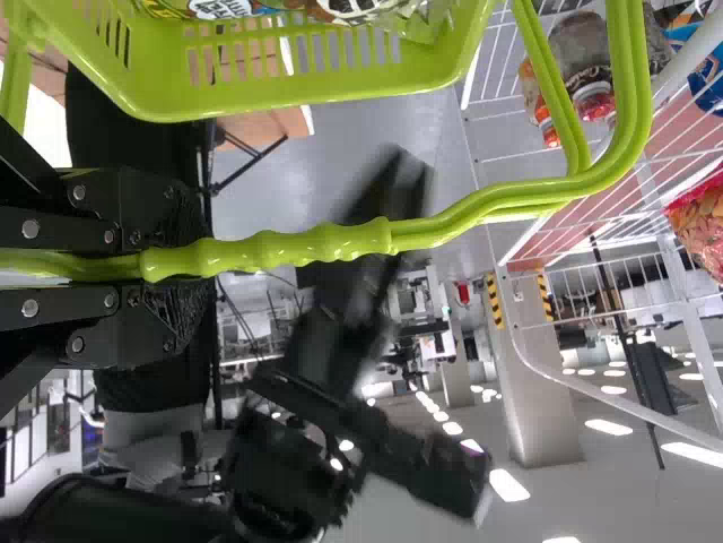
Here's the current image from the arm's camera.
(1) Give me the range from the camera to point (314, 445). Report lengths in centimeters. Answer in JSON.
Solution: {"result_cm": 32.3}
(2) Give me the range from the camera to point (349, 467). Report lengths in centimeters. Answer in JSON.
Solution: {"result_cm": 30.0}
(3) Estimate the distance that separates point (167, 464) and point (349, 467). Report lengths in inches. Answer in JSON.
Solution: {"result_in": 38.2}
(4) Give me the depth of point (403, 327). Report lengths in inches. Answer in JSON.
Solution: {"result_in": 182.5}
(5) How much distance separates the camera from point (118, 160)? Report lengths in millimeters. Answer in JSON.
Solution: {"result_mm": 1123}
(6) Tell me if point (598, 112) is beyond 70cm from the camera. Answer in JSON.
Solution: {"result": false}
